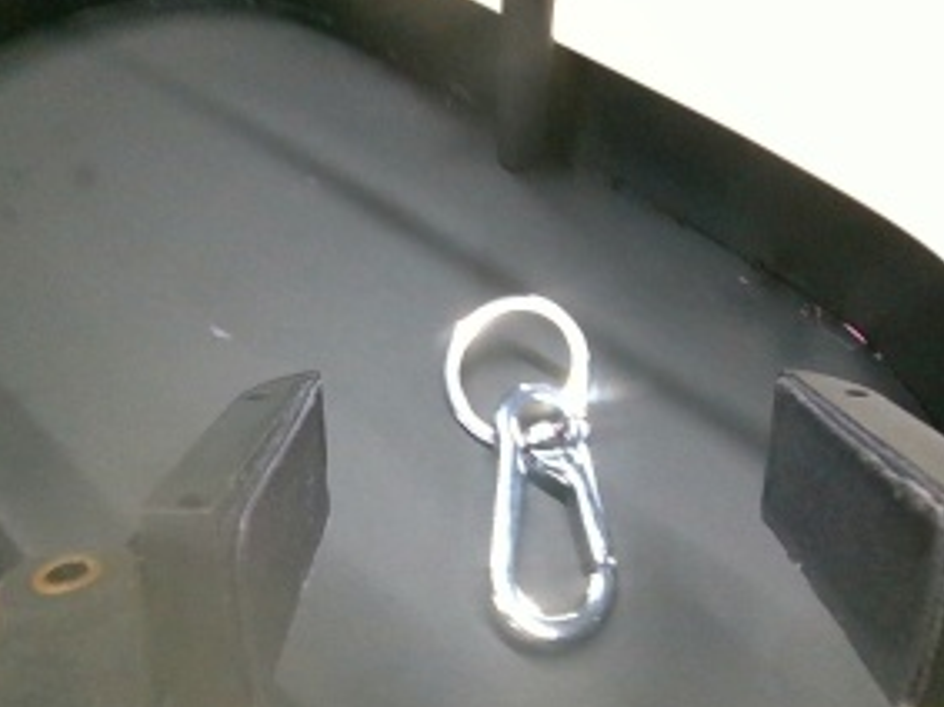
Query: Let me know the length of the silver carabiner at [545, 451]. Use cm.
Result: 5.1 cm or so.
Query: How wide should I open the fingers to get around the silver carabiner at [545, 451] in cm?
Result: roughly 2.0 cm
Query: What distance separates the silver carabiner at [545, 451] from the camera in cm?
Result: About 14.4 cm.
